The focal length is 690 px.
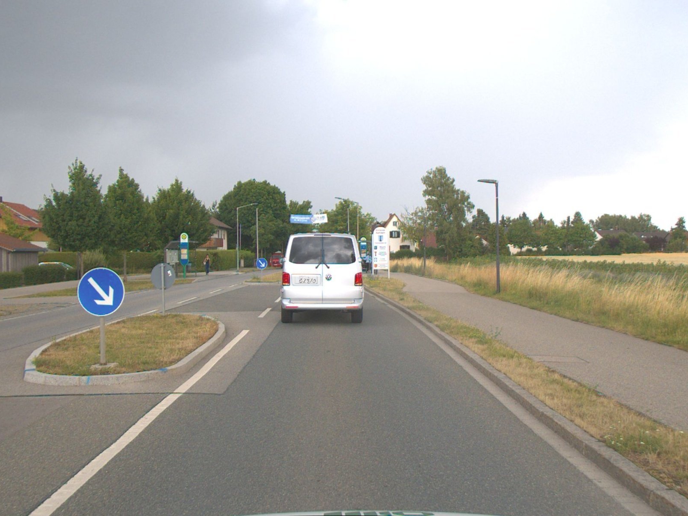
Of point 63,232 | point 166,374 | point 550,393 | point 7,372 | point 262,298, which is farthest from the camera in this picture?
point 63,232

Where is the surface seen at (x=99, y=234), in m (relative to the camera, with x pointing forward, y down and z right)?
(35.93, -1.16, -12.69)

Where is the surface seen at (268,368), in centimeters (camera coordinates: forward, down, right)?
(947, 143, -103)

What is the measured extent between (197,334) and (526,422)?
24.9 ft

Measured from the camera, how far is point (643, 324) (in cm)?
1386

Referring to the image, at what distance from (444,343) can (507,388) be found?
13.6 feet

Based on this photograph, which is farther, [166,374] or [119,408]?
[166,374]

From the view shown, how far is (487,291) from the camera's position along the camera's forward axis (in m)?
26.6

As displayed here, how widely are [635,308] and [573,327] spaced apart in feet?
7.14

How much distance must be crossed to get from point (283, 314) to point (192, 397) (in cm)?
1074

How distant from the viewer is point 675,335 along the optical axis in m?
12.6

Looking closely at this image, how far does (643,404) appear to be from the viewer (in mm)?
6890

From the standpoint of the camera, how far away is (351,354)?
423 inches

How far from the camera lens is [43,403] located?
7.28 metres

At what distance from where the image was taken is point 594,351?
11.0 metres

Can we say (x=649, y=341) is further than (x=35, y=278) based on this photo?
No

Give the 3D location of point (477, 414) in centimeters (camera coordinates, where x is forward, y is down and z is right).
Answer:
(686, 147, 131)

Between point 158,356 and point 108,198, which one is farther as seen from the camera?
point 108,198

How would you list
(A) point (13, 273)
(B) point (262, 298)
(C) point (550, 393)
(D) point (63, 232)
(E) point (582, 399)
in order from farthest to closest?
(A) point (13, 273) > (D) point (63, 232) > (B) point (262, 298) > (C) point (550, 393) > (E) point (582, 399)

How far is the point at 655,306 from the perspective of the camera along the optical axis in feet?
48.8

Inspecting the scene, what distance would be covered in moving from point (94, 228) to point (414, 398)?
30889mm

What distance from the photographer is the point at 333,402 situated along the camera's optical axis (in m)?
7.16

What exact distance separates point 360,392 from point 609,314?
10354 millimetres
